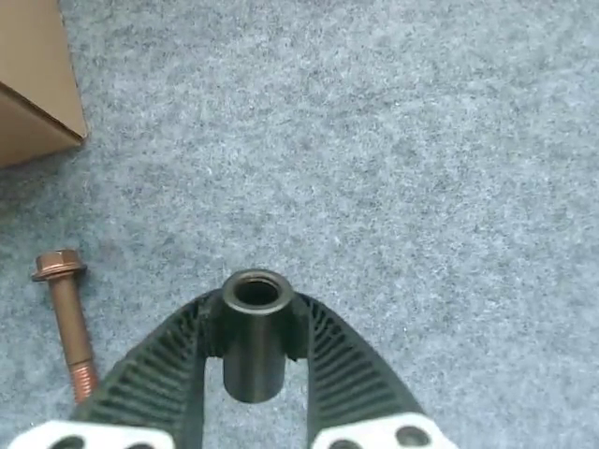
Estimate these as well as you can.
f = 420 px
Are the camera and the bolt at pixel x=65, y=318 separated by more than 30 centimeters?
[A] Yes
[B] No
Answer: [B]
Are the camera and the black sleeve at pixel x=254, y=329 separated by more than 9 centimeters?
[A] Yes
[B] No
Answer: [A]
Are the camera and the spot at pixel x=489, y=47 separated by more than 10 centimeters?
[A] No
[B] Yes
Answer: [B]
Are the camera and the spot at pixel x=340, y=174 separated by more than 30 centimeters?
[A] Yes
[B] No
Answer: [B]
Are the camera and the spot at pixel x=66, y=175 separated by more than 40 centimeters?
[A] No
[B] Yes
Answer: [A]
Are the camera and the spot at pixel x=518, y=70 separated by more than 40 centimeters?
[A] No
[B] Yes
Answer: [A]
